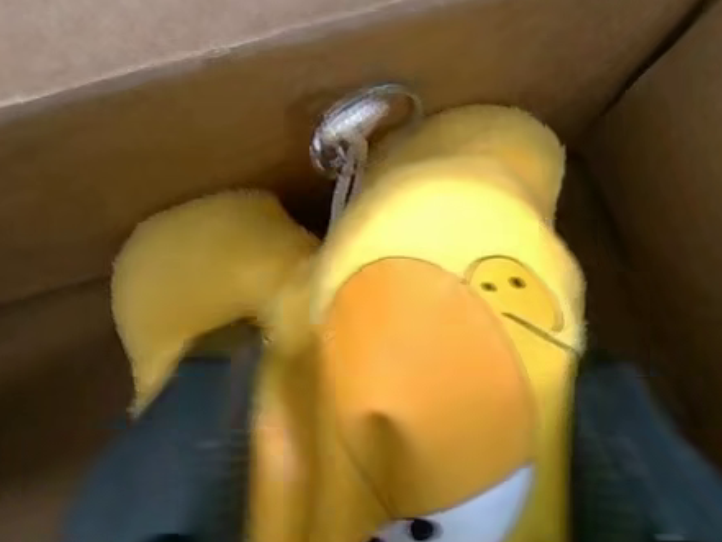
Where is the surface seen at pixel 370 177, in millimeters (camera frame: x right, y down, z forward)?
(1, -15, 107)

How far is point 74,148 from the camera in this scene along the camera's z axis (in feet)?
0.288

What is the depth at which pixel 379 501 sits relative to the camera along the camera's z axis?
78mm

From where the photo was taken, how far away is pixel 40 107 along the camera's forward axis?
0.079 metres

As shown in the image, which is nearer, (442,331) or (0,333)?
(442,331)

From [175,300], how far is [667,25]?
0.312 feet

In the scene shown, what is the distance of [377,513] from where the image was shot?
78mm

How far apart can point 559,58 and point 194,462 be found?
0.086 metres

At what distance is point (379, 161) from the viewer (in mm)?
111

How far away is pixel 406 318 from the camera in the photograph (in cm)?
7.8

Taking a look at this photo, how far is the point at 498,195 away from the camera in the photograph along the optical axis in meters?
0.094

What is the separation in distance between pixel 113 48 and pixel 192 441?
5.0 cm

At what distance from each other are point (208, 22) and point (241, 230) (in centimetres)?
4.1

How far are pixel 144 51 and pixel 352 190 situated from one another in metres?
0.041

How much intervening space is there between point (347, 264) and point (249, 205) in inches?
1.49

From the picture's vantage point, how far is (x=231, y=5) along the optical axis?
0.082 m

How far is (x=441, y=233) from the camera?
0.281ft

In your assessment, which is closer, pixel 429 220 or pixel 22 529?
pixel 429 220

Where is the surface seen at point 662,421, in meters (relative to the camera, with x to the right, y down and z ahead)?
(0.034, 0.017, 0.073)

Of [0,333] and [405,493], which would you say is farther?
[0,333]

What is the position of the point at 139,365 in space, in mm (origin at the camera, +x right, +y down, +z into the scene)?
(-40, 17, 114)
